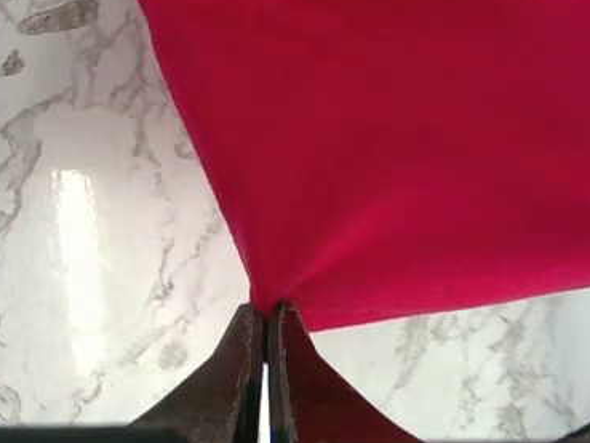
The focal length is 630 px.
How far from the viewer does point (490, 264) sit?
185mm

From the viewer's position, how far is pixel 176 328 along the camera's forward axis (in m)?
0.250

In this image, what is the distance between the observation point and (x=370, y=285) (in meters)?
0.164

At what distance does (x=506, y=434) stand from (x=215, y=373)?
0.388m

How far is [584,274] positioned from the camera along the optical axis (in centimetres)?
21.2

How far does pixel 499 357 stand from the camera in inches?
15.55

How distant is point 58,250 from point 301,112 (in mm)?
97

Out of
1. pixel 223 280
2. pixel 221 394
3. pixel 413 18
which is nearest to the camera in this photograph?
pixel 221 394

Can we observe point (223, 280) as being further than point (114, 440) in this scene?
Yes

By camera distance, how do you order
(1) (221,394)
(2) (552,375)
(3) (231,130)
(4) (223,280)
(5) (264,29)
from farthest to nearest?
(2) (552,375) → (4) (223,280) → (5) (264,29) → (3) (231,130) → (1) (221,394)

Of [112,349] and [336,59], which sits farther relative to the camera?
[112,349]

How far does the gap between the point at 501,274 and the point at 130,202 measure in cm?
12.7

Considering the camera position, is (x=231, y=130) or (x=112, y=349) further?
(x=112, y=349)

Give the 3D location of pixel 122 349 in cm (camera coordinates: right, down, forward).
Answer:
(-6.7, 4.9, 23.8)

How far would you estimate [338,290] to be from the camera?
6.23 inches

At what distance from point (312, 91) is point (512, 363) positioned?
0.942ft

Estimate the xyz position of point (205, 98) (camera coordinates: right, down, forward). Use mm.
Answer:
(-26, -36, 182)

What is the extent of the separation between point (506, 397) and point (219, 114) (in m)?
0.322

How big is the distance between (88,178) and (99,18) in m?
0.052

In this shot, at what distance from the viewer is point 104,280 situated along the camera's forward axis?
22.5cm

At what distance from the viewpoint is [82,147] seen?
20.6cm

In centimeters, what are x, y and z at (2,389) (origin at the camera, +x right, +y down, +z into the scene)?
(-10.3, 5.9, 21.5)

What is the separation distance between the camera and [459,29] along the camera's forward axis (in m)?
0.223
